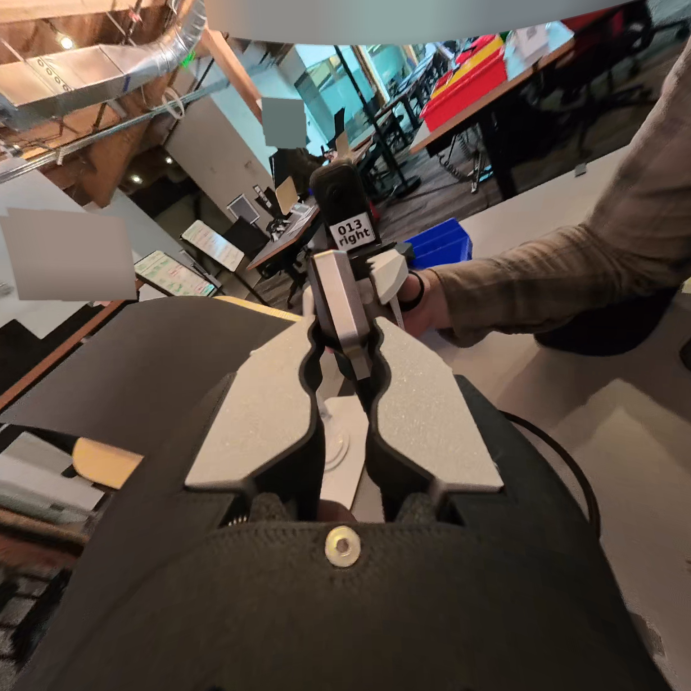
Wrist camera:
[request] Verify: the surface at (488, 657) has smaller depth from the camera than the surface at (501, 356). (yes/no)
[reply] Yes
[request] Tell me the distance between the surface at (646, 64) and the surface at (501, 356). A rough figure will do. Spell it out.
[reply] Three hundred thirty-five centimetres
[request] Report the depth value at the surface at (673, 37). A rough figure will do. Spell it out.
[reply] Two hundred thirteen centimetres
[request] For this image, determine the depth of the surface at (126, 333). A rough figure will do. Spell it out.
[reply] Fifty-two centimetres
